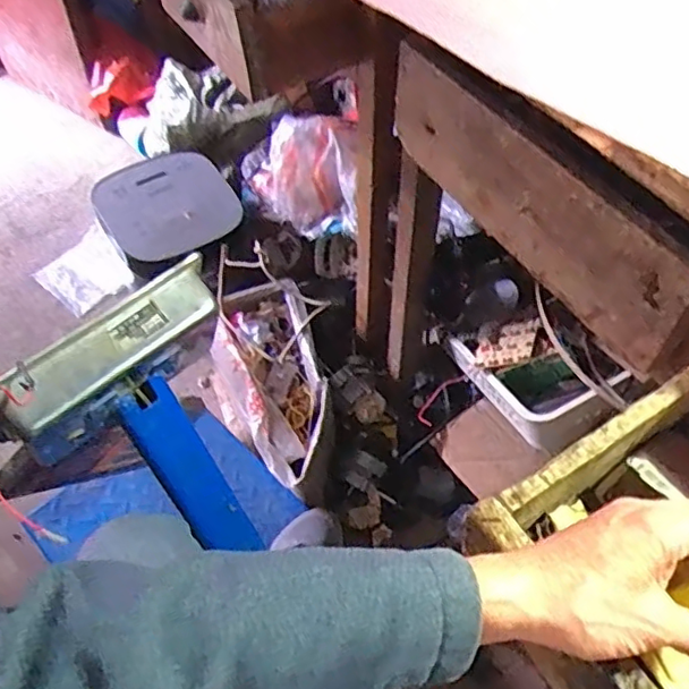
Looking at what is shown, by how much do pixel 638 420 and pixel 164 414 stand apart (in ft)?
1.366

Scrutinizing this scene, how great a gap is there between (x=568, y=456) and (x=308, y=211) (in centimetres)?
109.4

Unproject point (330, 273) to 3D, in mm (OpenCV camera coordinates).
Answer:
(-28, -142, 1331)

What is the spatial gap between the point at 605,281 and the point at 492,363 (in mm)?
401

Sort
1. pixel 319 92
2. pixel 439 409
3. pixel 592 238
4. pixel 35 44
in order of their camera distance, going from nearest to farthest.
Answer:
pixel 592 238, pixel 439 409, pixel 35 44, pixel 319 92

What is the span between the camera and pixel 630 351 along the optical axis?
60.2 cm

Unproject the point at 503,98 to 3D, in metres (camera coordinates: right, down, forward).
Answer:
(0.146, -0.226, 0.609)

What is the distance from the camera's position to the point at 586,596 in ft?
1.095

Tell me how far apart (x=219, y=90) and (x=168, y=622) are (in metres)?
1.464

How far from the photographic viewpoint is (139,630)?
0.293m

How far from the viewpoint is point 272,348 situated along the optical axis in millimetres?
1175

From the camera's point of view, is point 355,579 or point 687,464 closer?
point 355,579

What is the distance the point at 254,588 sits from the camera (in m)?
0.318

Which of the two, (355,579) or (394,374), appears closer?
(355,579)

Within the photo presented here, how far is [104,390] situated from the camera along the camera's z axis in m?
0.576

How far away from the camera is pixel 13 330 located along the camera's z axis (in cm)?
132.3

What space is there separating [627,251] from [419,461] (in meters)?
0.735

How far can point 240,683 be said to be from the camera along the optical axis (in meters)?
0.299

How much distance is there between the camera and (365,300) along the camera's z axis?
1281 millimetres

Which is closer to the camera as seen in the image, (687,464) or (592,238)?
(687,464)

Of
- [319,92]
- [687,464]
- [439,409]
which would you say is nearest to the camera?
[687,464]

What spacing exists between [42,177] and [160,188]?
0.512 metres

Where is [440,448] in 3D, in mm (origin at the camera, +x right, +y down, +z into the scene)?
(151, 163, 1047)
